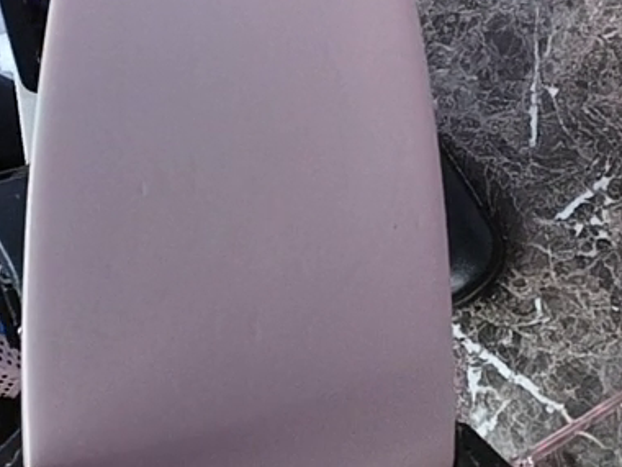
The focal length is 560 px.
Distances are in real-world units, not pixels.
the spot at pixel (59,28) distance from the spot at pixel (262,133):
0.040m.
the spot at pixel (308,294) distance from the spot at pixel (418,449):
0.031m.
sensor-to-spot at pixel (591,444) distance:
0.247m.
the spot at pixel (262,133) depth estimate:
0.088m.
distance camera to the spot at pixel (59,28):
0.085m.
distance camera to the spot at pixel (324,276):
0.086m.
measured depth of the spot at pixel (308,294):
0.085m.
